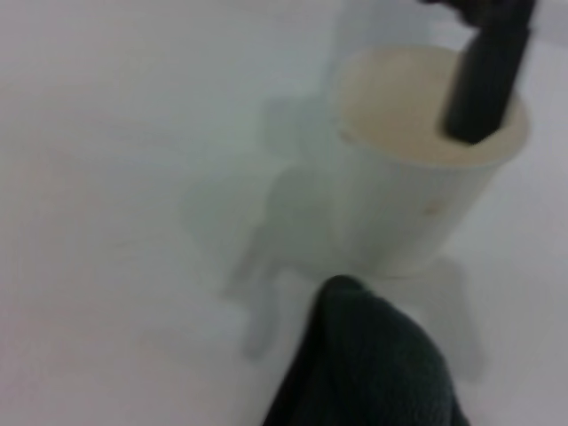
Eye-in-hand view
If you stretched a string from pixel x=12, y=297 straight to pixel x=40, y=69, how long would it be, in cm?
15.0 cm
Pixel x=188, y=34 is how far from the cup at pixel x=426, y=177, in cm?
22.0 cm
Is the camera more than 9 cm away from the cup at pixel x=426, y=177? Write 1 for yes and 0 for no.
1
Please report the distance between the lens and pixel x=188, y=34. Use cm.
34.6 cm
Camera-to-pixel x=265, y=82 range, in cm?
32.3 cm
